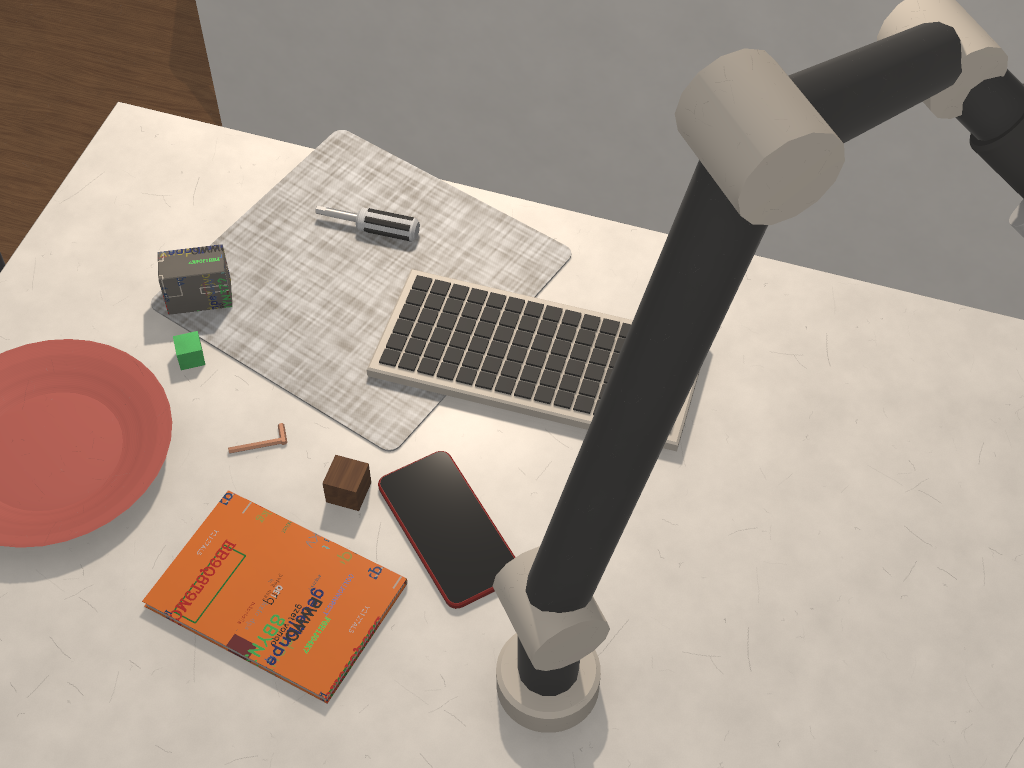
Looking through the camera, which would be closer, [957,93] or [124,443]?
[957,93]

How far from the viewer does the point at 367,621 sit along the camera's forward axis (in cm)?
130.0

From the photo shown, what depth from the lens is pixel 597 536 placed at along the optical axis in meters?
1.056

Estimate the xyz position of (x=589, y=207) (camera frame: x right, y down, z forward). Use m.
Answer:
(0.095, -0.217, 1.894)

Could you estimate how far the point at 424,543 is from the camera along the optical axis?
1347 millimetres

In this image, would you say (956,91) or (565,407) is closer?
(956,91)

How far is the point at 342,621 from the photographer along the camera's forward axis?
4.265 ft

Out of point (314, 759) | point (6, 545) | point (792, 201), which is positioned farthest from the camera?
point (6, 545)

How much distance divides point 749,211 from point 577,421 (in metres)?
0.615

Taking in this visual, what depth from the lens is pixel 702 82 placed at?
0.822 metres

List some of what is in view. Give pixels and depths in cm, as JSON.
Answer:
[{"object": "phone", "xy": [447, 527], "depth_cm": 135.6}, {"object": "hex key", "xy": [263, 443], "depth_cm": 141.3}]

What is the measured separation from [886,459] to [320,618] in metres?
0.532

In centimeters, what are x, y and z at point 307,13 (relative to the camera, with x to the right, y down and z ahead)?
(-23.8, -43.1, 178.9)

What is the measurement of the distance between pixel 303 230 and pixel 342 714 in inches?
21.01

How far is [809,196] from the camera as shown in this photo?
0.831 m

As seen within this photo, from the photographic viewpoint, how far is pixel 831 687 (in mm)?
1274

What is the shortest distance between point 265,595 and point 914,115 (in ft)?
2.768

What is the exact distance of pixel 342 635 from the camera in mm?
1292
